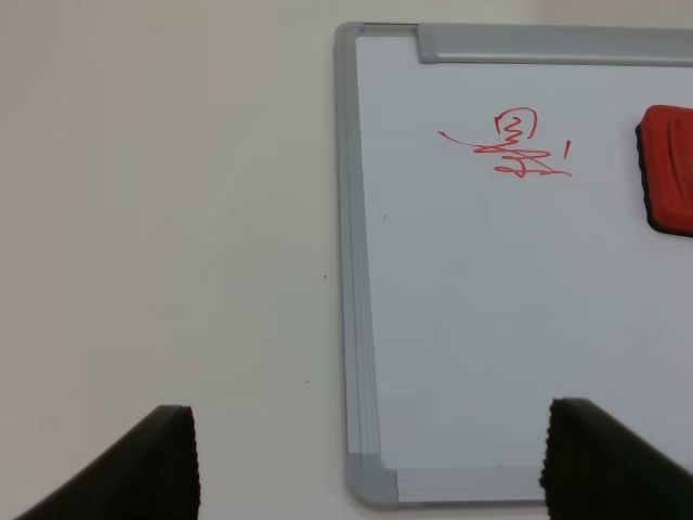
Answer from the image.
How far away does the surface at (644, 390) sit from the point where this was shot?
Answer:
about 376 mm
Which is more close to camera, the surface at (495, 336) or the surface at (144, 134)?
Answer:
the surface at (495, 336)
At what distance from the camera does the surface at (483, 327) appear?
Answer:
about 398 mm
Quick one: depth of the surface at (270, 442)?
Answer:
about 351 mm
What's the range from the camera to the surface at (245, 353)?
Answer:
about 381 mm
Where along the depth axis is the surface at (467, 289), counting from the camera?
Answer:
about 414 mm
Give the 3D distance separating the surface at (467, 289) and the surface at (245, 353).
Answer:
about 143 mm
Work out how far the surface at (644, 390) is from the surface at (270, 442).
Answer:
about 212 mm
